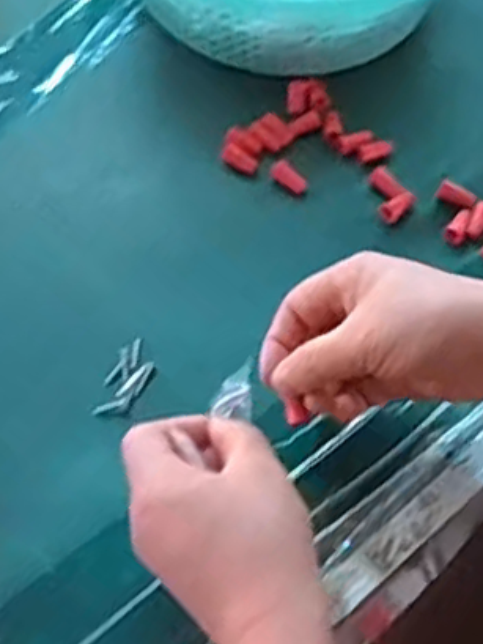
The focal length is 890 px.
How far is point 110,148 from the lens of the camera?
58.7 centimetres

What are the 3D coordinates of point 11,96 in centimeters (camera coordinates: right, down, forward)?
(-15.1, -14.9, 61.4)

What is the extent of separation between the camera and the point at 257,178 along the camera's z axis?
1.887ft

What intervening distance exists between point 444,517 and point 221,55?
32.9cm

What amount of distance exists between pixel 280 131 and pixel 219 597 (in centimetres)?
31.9

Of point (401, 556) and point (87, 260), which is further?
point (87, 260)

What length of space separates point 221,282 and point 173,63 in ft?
0.54

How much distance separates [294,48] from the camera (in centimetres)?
57.1

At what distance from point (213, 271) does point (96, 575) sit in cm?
19.1

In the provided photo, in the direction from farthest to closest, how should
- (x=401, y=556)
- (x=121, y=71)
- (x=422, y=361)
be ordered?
(x=121, y=71), (x=401, y=556), (x=422, y=361)

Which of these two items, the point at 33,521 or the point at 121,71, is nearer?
the point at 33,521

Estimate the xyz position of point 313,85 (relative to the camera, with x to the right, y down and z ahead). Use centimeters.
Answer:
(4.9, -15.6, 59.6)

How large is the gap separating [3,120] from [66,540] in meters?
0.29

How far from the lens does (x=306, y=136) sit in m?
0.59

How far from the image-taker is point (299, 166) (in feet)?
1.90

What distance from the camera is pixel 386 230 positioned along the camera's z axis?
55.5 cm

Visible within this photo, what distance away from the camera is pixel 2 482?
19.25 inches

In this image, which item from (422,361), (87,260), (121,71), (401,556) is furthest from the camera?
(121,71)

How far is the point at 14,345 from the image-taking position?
526 mm

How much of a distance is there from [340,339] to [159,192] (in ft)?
0.68

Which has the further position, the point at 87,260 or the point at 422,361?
the point at 87,260

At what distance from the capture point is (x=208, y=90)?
0.60m

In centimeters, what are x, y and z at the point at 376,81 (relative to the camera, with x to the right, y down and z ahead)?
(9.7, -17.2, 64.1)
